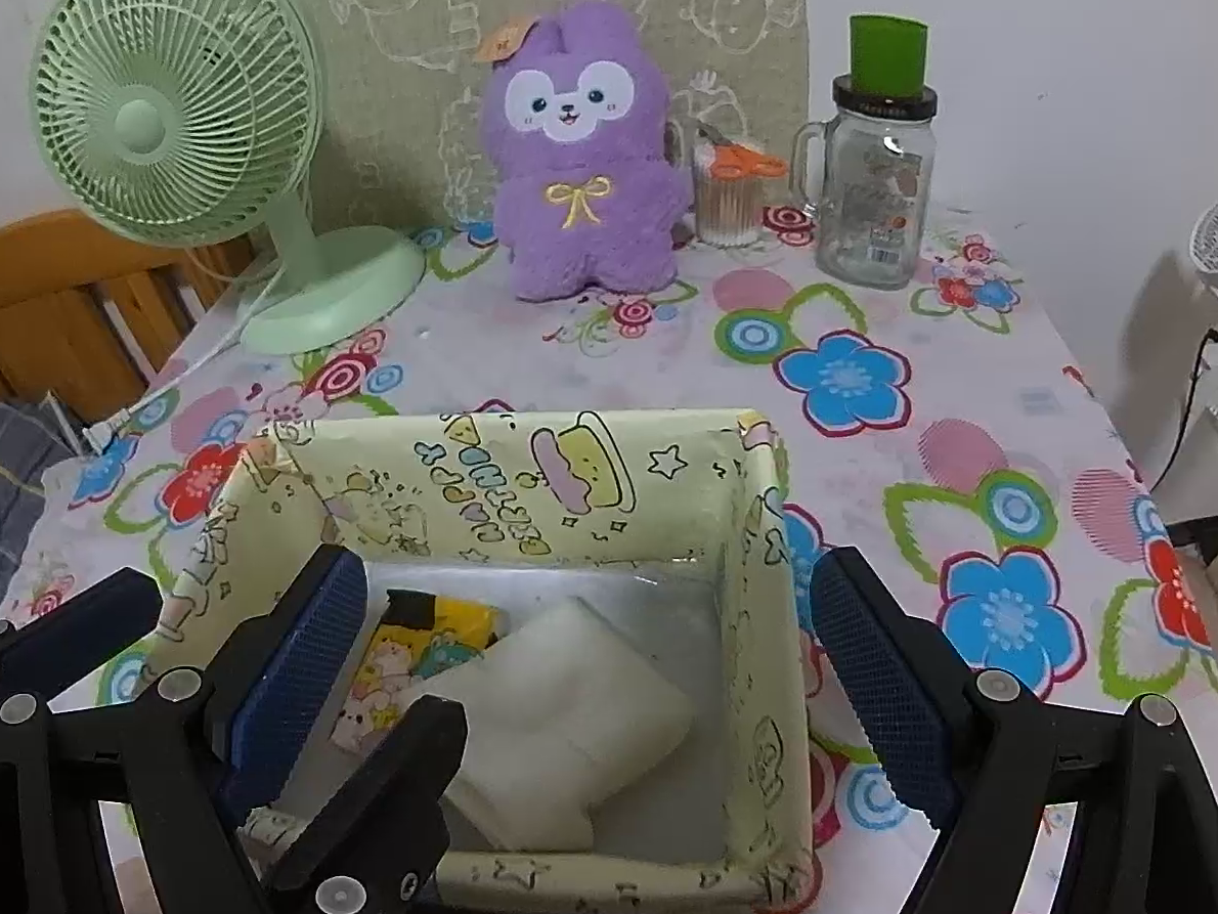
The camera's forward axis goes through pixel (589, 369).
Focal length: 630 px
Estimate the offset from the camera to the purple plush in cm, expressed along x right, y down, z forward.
(0.1, -12.1, 40.6)
